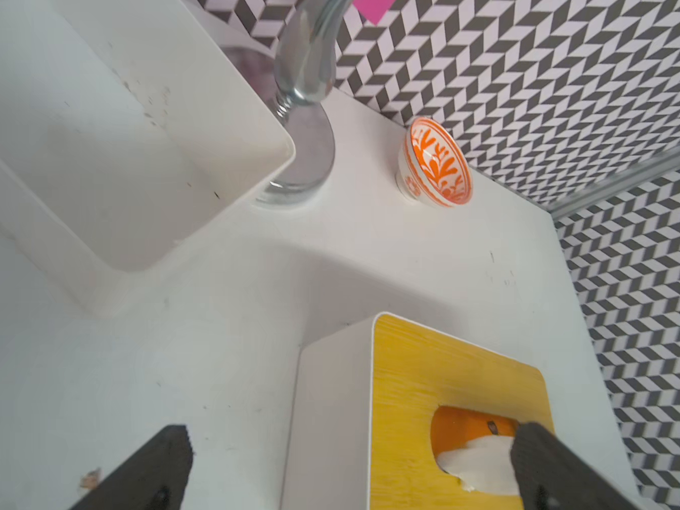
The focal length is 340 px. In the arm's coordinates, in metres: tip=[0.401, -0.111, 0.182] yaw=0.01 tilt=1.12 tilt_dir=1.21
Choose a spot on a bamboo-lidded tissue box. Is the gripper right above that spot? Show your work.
Bamboo-lidded tissue box: at (385, 371)
Spot straight below the gripper: (172, 444)
Error right in the image ≈ 0.091 m
Error up in the image ≈ 0.037 m
Image right, in the arm's axes = (cos(yaw), sin(yaw)) = (cos(0.01), sin(0.01)) = (1.000, 0.010)
Image up, in the arm's axes = (-sin(yaw), cos(yaw)) = (-0.010, 1.000)
Move = error right * image right + error up * image up = 0.091 * (1.000, 0.010) + 0.037 * (-0.010, 1.000) = (0.091, 0.038) m
Goal = tip + move = (0.401, -0.111) + (0.091, 0.038) = (0.492, -0.073) m
Length of the move = sqrt(0.091^2 + 0.038^2) = 0.099 m
Lined up (within 0.02 m)? 0.099 >= 0.02, so no
